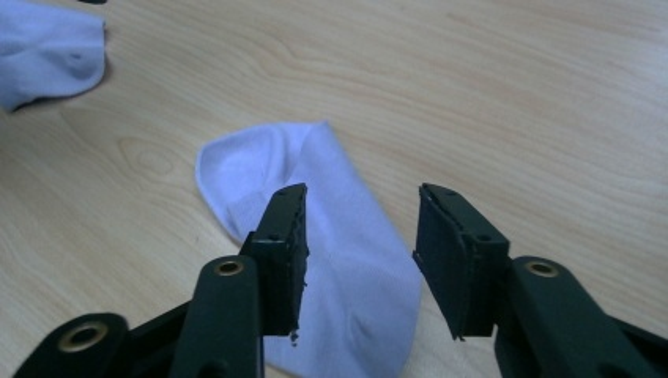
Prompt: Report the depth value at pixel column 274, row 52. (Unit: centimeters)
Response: Approximately 24.7 cm.

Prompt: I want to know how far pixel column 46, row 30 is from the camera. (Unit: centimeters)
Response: Approximately 24.7 cm.

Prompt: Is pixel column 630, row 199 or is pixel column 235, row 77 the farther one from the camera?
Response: Pixel column 235, row 77.

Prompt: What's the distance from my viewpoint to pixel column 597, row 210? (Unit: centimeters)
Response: Approximately 16.9 cm.

